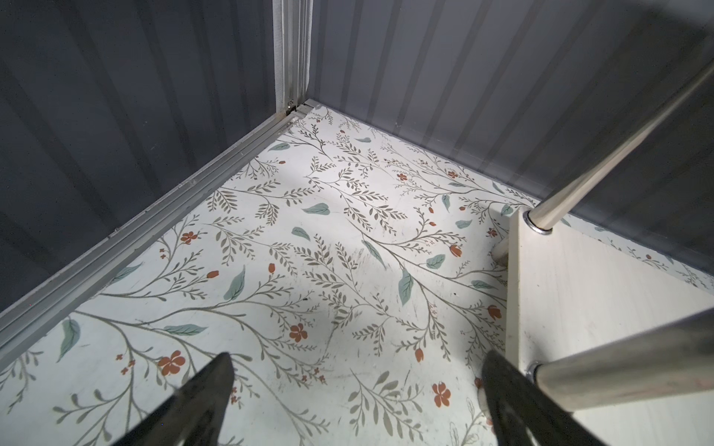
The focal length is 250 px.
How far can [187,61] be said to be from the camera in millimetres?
284

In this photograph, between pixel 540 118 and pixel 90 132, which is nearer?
pixel 90 132

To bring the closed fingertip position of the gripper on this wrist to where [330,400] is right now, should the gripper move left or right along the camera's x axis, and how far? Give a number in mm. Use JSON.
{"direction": "left", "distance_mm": 19}

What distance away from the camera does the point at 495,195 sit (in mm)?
394

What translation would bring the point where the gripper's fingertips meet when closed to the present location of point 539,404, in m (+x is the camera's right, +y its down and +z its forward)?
(0.050, -0.005, -0.026)

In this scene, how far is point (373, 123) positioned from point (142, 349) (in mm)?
444

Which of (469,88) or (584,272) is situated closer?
(584,272)

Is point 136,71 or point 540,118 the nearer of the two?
point 136,71

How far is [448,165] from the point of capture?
1.367ft

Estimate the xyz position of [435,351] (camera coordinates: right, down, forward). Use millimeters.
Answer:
(71, 108, 227)

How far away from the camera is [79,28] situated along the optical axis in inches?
7.61

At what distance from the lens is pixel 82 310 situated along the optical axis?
189 mm

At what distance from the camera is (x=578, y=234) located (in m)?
0.27

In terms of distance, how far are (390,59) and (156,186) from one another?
37.6 centimetres

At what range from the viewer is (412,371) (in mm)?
213

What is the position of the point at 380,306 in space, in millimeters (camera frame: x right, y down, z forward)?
(23, 75, 243)

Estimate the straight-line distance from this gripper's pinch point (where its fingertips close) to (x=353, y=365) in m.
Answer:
0.13

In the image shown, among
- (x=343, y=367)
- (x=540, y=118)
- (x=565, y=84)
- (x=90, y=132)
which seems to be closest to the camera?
(x=343, y=367)

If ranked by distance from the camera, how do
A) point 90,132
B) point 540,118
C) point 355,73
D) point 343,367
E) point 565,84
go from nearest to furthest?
point 343,367 < point 90,132 < point 565,84 < point 540,118 < point 355,73

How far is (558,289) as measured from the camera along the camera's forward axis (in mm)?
215

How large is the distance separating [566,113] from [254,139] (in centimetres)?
48.2

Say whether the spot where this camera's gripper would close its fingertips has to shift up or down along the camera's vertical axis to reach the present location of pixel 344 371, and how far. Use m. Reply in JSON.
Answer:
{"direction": "down", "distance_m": 0.061}

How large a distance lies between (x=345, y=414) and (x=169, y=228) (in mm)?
243

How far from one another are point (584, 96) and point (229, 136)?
0.52 metres

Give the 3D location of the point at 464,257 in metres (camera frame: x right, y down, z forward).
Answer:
(0.130, 0.039, 0.303)

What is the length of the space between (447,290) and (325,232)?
145 mm

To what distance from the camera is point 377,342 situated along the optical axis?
0.726ft
